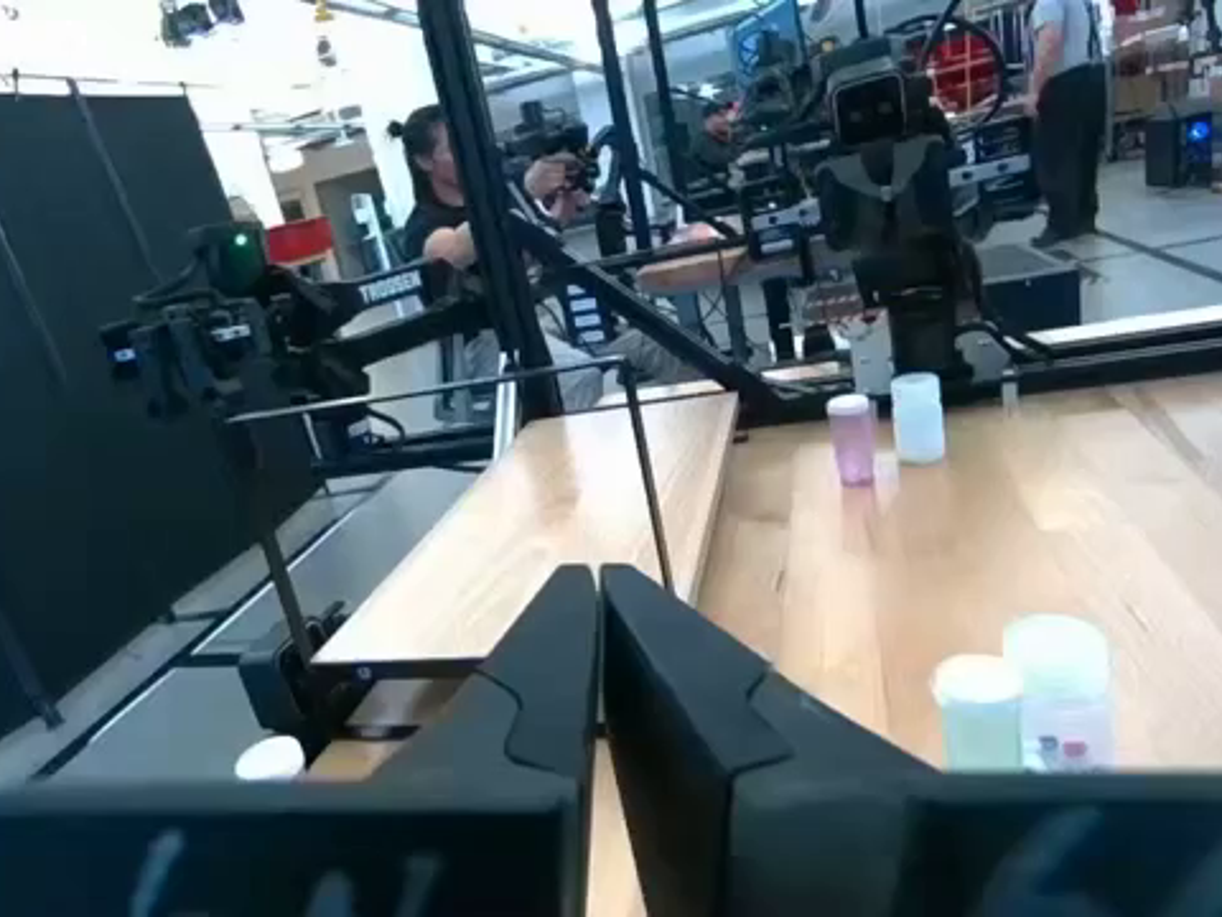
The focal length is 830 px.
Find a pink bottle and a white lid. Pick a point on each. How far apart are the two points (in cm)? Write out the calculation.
Pink bottle: at (849, 408), depth ≈ 58.2 cm
White lid: at (978, 678), depth ≈ 27.8 cm
Difference across the image ≈ 13.0 cm
Depth difference = 58.2 − 27.8 = 30.4 cm
Distance = √(difference across the image² + depth difference²) = √(13.0² + 30.4²) = 33.1 cm
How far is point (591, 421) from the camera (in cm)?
75.3
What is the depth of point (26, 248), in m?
2.677
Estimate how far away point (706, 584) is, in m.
0.514
